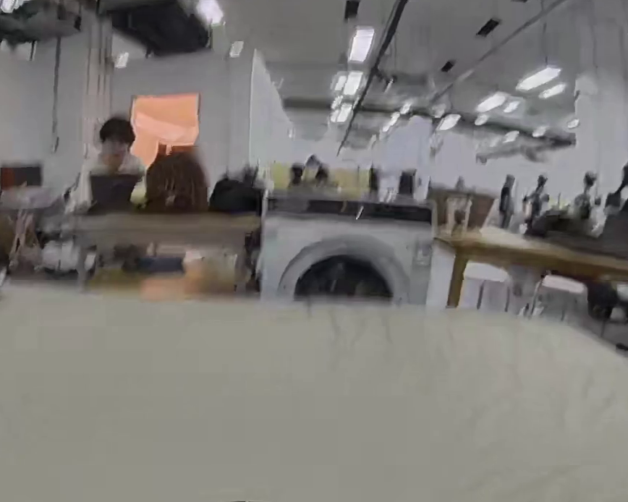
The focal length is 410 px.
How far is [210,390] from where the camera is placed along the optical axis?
0.503 m

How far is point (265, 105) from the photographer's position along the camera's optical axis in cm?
696.0

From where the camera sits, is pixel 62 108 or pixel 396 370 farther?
pixel 62 108

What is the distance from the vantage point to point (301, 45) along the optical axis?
7.739m

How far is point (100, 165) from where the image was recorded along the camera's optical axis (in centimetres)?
209.8

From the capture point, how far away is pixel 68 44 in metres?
5.098

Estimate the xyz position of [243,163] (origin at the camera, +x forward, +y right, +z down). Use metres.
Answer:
(6.168, -1.038, -1.347)

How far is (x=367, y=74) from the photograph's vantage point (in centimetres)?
787.3

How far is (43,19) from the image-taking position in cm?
427.9

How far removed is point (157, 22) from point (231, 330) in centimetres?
545.7

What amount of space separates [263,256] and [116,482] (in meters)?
1.123

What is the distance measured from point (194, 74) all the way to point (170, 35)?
0.891m

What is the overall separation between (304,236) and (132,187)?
713mm

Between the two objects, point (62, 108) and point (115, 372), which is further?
point (62, 108)

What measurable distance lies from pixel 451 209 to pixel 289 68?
7420 mm

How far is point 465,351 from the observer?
739mm

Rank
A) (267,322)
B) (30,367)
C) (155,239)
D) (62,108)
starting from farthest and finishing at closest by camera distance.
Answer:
(62,108), (155,239), (267,322), (30,367)

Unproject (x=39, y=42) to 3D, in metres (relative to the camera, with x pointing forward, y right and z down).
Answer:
(4.922, -3.962, -3.455)

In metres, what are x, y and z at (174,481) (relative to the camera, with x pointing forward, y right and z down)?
(0.319, -0.125, 0.209)

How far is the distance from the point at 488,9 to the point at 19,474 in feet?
30.551

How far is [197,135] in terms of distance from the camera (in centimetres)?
612.0

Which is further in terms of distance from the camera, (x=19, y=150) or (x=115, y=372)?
(x=19, y=150)

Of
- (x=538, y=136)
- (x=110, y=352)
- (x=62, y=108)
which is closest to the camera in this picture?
(x=110, y=352)
